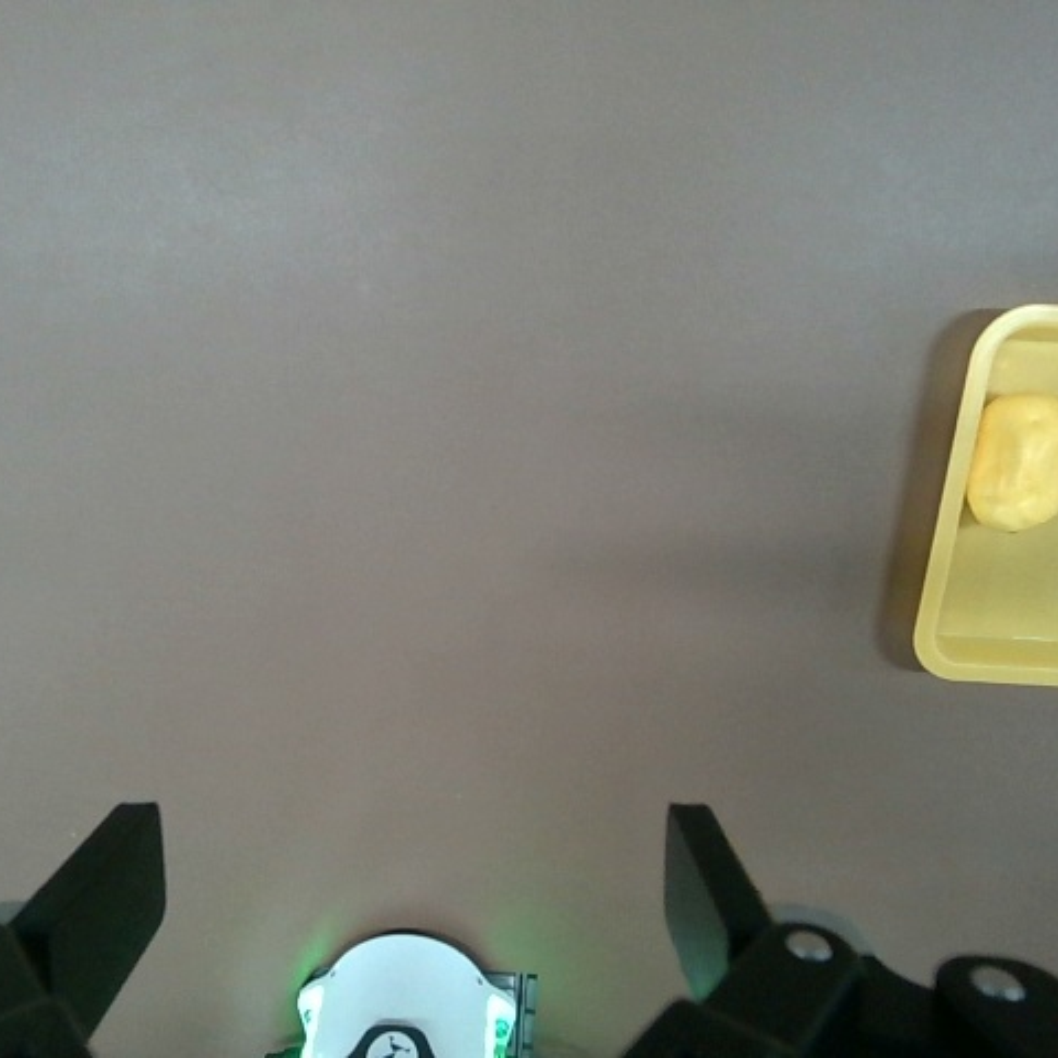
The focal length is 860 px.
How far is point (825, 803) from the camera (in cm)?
65.7
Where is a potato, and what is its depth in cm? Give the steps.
Location: (1026, 461)
Opposite edges: (1010, 533), (1039, 395)
Size in the image = √((1039 - 1010)² + (533 - 395)²) = 141 px
Actual size ≈ 9.0 cm
Depth = focal length × actual size / size in the image = 860 × 9.0 / 141 = 54.9 cm
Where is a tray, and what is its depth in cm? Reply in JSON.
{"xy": [948, 640], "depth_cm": 61.1}
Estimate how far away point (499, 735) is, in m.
0.657
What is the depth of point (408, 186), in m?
0.552
